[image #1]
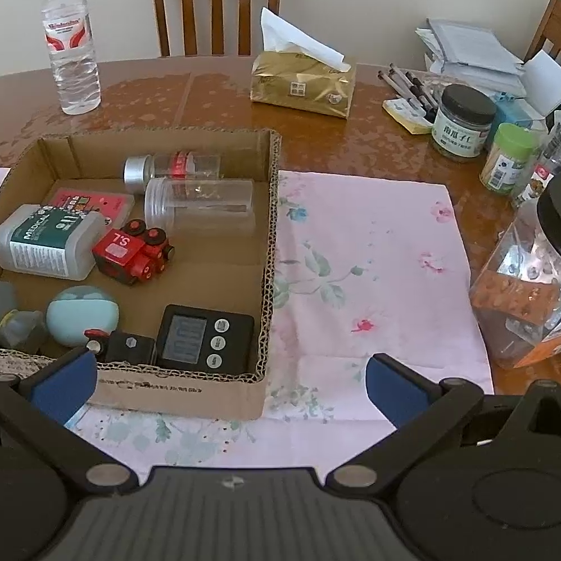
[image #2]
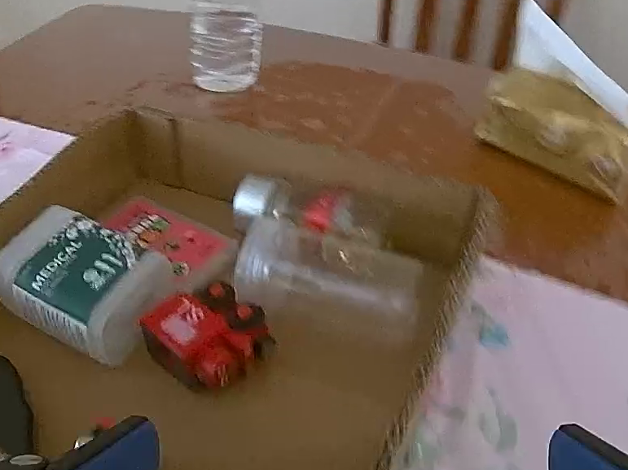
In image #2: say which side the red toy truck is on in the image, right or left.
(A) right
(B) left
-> B
